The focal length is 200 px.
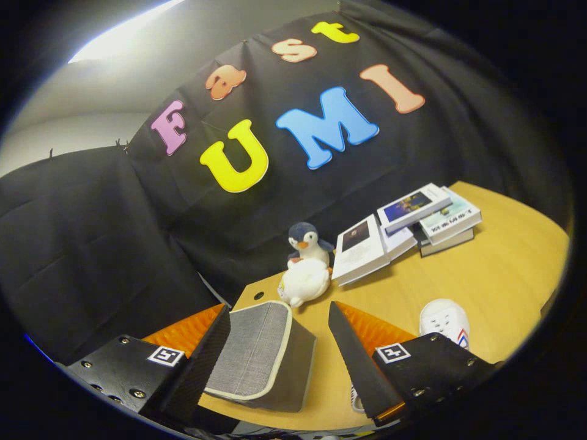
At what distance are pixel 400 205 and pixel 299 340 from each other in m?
0.566

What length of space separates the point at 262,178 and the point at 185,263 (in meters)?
0.714

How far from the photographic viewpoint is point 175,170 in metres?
0.941

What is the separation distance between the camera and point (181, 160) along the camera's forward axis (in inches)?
36.17

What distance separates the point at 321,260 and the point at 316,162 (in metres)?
0.451

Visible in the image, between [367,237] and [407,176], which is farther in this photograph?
[407,176]

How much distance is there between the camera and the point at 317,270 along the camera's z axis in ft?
1.880

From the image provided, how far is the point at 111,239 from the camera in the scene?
0.647 meters

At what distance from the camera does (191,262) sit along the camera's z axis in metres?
1.075

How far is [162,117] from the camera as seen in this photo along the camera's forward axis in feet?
2.808

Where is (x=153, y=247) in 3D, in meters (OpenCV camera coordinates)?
(-0.738, 0.164, 0.871)

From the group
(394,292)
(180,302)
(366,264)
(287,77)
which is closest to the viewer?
(394,292)

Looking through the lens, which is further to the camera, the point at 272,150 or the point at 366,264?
the point at 272,150

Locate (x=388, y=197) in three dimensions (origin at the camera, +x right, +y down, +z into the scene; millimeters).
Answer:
(405, -111, 783)

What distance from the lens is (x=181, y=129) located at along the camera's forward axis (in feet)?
2.832

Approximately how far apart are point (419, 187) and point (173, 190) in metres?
1.233

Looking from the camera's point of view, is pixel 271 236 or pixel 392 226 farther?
pixel 271 236

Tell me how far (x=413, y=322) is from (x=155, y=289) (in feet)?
3.387

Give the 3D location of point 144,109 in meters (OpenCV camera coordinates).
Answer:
(-1.813, -1.648, 1.598)

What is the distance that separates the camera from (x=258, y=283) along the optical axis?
89.6 cm

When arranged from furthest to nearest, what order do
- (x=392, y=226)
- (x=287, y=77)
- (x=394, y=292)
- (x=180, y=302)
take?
(x=180, y=302)
(x=287, y=77)
(x=392, y=226)
(x=394, y=292)

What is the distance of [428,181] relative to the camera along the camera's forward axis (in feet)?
2.332

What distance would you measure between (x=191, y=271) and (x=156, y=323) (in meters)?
0.441
